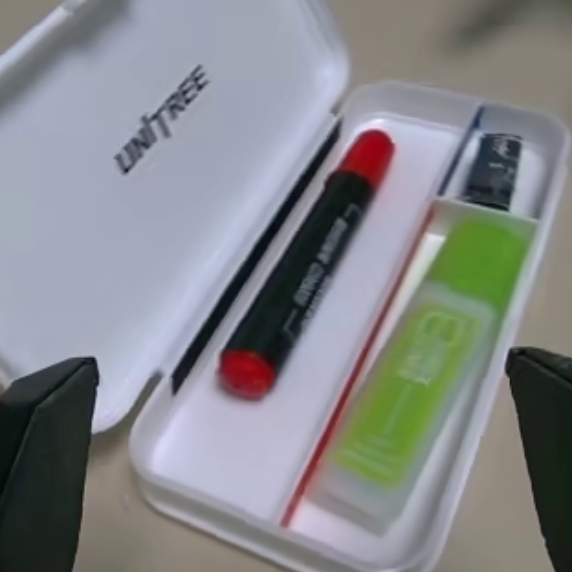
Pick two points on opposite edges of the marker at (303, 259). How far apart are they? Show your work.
Real size: about 1.7 cm
Edge pixels: (287, 250), (331, 276)
Size in pixels = sqrt((331 - 287)^2 + (276 - 250)^2) = 51 px
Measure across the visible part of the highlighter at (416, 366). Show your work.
Real size: about 2.5 cm
Edge pixels: (384, 348), (459, 391)
Size in pixels = sqrt((459 - 384)^2 + (391 - 348)^2) = 86 px
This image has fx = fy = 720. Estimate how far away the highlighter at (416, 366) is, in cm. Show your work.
Depth = focal length * real size / size in pixels = 720 * 2.5 / 86 = 20.9 cm
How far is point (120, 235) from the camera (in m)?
0.213
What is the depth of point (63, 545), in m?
0.101
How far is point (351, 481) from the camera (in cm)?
19.3
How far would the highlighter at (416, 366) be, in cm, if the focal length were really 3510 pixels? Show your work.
Depth = focal length * real size / size in pixels = 3510 * 2.5 / 86 = 102.0 cm
